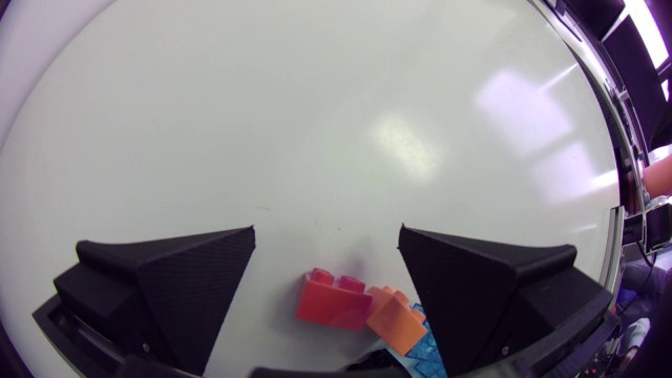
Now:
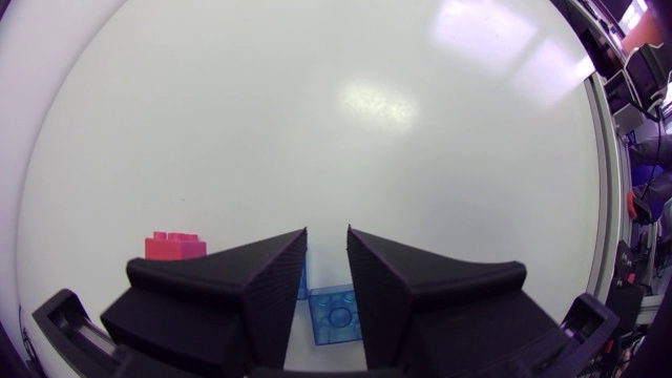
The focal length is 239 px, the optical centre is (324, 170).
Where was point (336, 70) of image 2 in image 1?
[496, 152]
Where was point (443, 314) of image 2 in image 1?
on the gripper
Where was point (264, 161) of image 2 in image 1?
[438, 217]
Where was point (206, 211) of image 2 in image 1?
[368, 251]
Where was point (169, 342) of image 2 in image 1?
on the gripper
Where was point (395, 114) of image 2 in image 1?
[521, 209]
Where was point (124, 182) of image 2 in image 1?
[233, 163]
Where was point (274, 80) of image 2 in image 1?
[453, 135]
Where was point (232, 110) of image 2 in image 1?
[415, 148]
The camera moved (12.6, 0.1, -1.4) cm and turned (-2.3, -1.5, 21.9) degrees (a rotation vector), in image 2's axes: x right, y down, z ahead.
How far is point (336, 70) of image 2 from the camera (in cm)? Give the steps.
In image 1: (496, 152)
Lens distortion: too large to triangulate
Estimated depth ≈ 17.7 cm
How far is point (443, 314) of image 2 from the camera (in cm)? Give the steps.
In image 1: it moves with the camera, so can't triangulate
Estimated depth ≈ 3.8 cm
